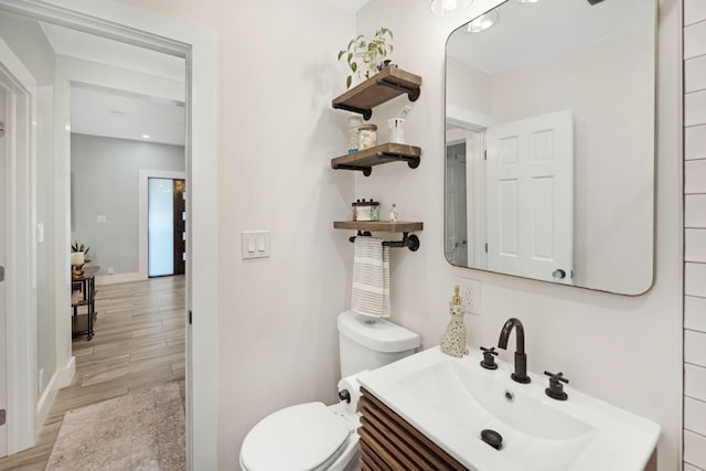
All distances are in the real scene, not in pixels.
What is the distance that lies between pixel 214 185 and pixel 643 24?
1.43 m

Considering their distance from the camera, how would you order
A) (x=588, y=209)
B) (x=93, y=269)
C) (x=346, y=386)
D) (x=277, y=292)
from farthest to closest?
(x=93, y=269)
(x=277, y=292)
(x=346, y=386)
(x=588, y=209)

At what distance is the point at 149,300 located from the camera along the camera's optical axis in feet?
14.7

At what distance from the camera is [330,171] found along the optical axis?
161 cm

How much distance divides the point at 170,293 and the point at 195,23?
470 centimetres

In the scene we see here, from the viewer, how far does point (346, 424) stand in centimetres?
121

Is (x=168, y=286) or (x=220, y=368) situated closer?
(x=220, y=368)

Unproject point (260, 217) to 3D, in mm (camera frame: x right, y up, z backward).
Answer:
(-432, 83, -1399)

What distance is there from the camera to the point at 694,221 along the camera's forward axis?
0.66 metres

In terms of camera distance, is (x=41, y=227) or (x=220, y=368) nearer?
(x=220, y=368)

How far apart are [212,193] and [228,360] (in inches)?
29.0

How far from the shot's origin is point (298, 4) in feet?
4.86

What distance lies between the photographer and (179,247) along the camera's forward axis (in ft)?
20.4

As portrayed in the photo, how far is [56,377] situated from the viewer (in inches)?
89.3

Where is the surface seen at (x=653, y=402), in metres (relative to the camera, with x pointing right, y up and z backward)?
(0.74, -0.41, -0.73)

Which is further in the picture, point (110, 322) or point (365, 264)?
point (110, 322)

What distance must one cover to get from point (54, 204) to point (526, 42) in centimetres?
312

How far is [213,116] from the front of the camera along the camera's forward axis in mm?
1253

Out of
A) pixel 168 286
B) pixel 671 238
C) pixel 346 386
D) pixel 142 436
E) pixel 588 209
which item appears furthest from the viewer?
pixel 168 286

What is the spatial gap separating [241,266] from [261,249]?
119 mm

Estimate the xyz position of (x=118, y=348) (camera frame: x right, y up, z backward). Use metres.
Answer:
(-2.33, -1.12, -2.97)

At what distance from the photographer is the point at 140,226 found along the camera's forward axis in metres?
5.53

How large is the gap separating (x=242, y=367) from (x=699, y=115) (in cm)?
169
